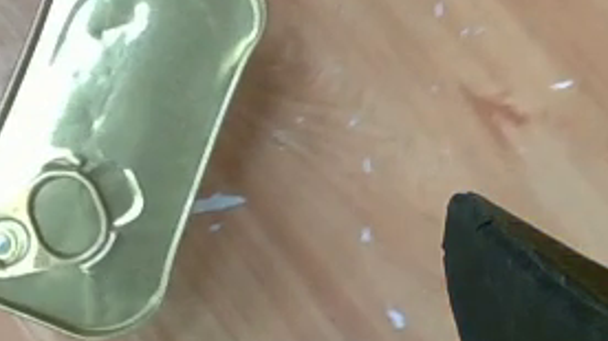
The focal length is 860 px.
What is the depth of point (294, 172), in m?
0.261
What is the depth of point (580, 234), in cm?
26.4
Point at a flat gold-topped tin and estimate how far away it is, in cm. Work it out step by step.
Pixel: (109, 128)
Opposite edges: (7, 89), (206, 167)
Size in the image = sqrt((206 - 7)**2 + (167 - 89)**2) = 214 px
True size ~ 5.3 cm
Depth = focal length * true size / size in the image = 860 * 5.3 / 214 = 21.3 cm
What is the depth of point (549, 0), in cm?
27.3
